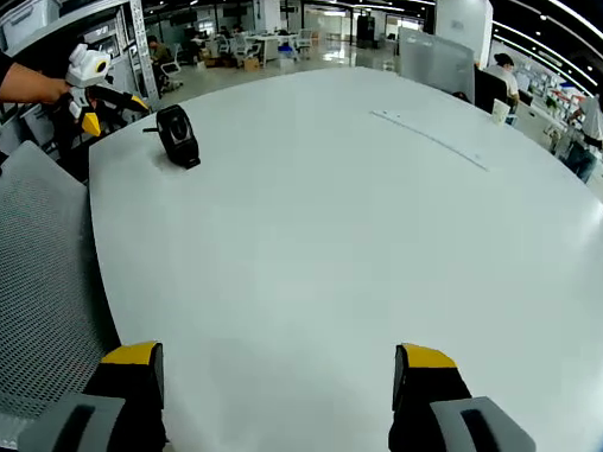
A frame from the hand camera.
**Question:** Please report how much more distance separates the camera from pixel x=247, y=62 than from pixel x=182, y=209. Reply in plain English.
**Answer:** by 3313mm

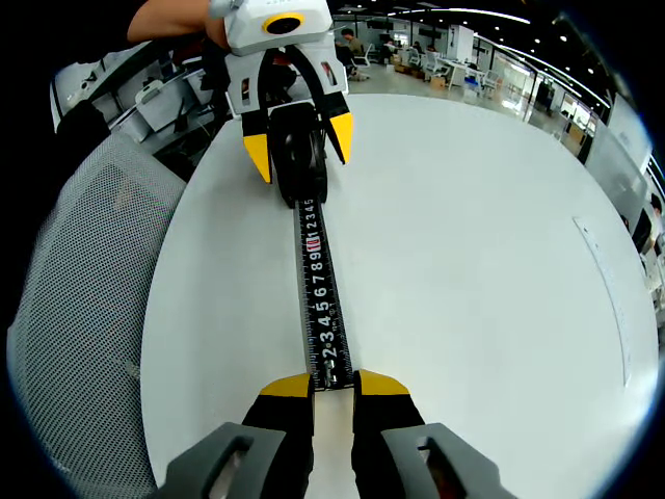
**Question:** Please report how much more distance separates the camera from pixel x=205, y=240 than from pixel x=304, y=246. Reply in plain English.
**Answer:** by 25mm

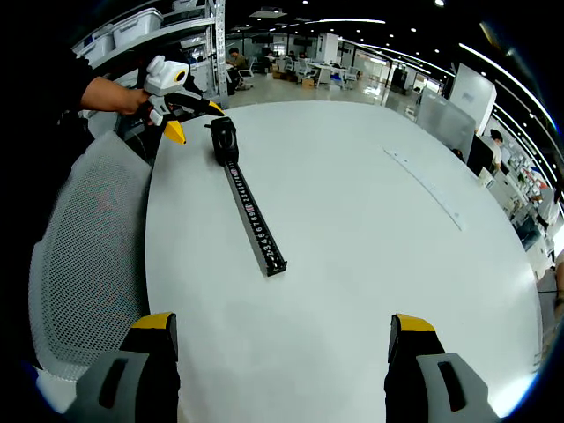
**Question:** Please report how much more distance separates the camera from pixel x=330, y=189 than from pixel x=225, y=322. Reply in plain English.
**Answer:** by 125mm

